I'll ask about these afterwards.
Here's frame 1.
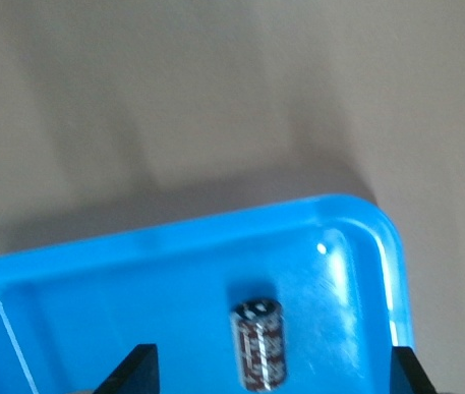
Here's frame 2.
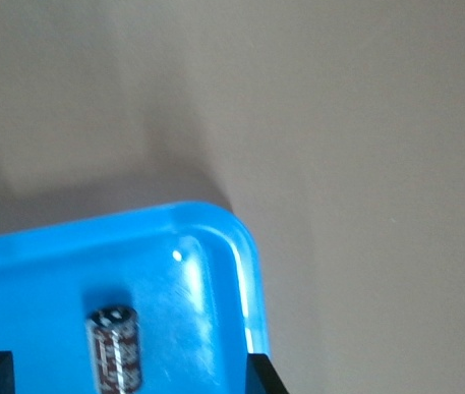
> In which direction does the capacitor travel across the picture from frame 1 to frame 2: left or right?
left
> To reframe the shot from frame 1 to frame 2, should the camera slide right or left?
right
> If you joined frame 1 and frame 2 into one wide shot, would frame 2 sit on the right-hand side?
yes
